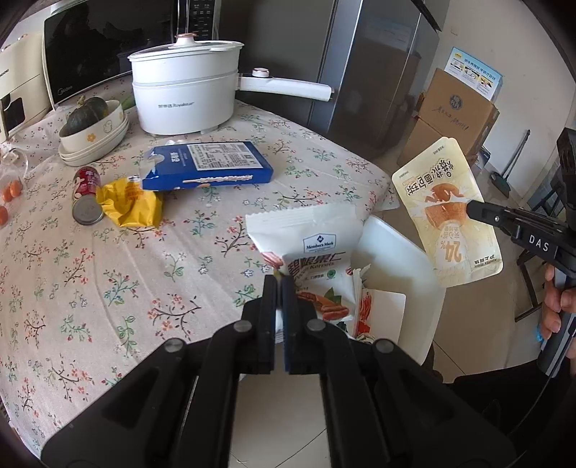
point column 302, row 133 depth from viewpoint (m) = 0.441
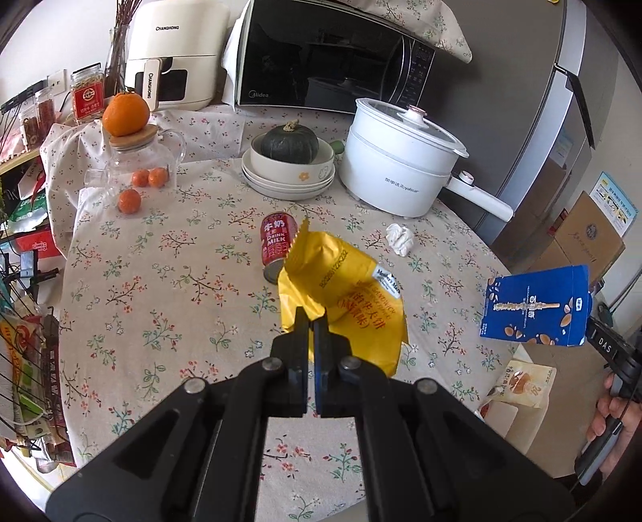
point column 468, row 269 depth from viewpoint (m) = 0.405
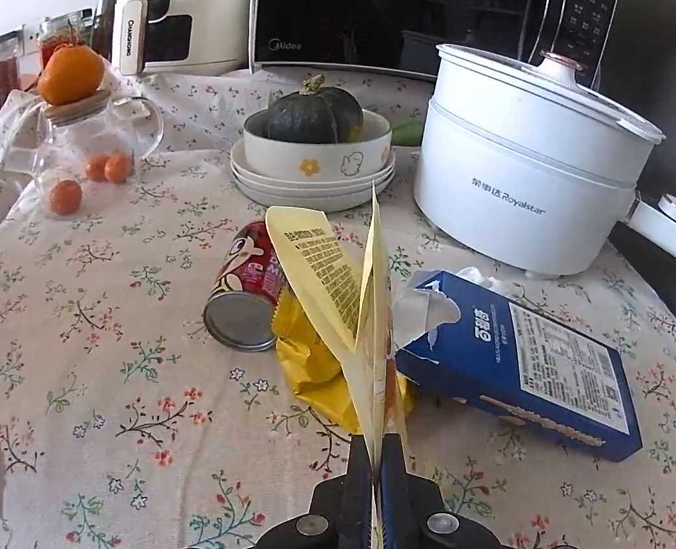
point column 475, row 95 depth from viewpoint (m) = 0.289
